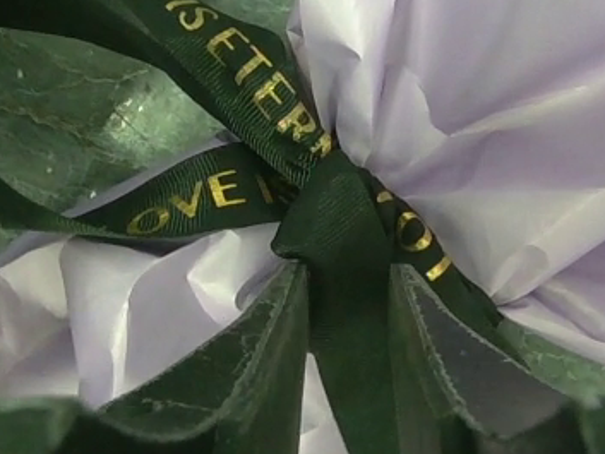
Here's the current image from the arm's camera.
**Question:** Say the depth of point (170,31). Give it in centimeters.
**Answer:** 15.4 centimeters.

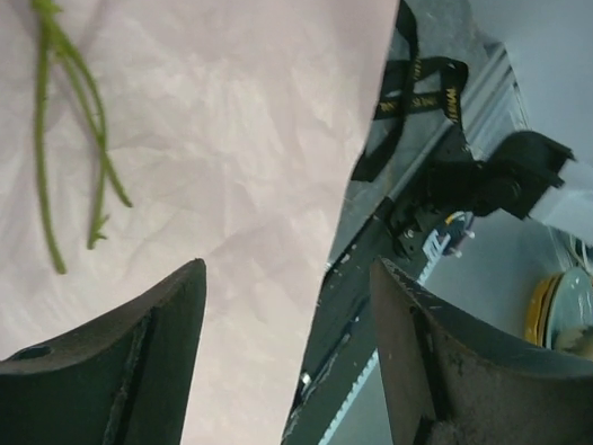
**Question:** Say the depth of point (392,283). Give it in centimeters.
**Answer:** 11.5 centimeters.

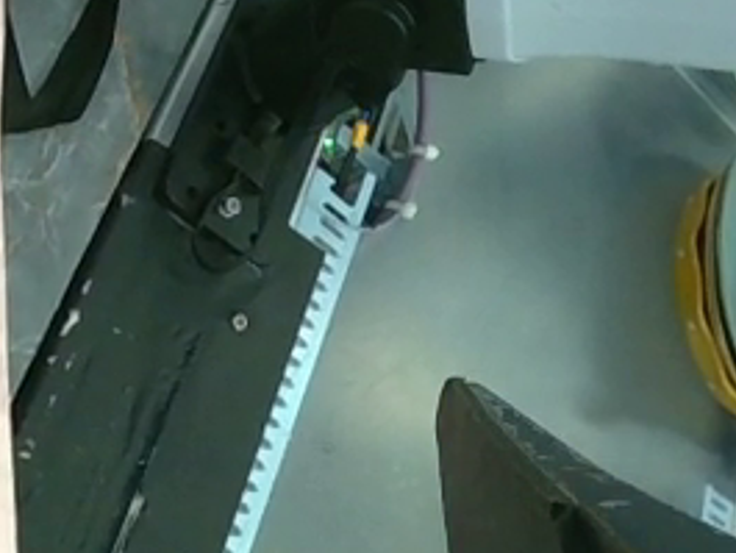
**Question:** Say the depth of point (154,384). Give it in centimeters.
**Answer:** 47.3 centimeters.

